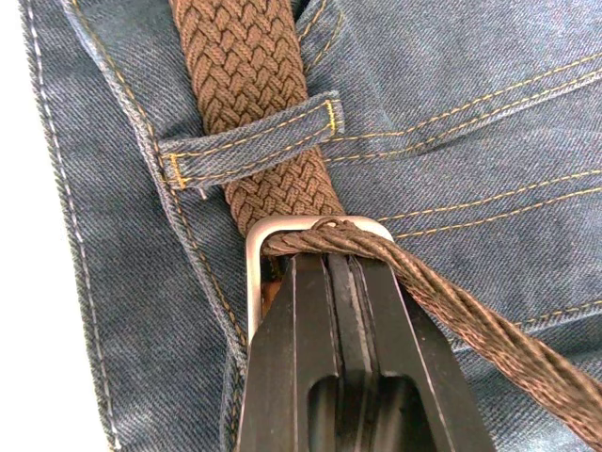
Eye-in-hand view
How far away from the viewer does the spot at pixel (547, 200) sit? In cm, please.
11.1 centimeters.

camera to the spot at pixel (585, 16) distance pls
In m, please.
0.129 meters, roughly.

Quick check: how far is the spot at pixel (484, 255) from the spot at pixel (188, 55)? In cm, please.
My estimate is 9.8 centimeters.

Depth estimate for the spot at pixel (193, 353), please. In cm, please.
I'd say 9.4 centimeters.

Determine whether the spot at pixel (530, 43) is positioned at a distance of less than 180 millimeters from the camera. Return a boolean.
true

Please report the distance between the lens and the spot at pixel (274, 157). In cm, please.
About 9.4 centimeters from the camera.

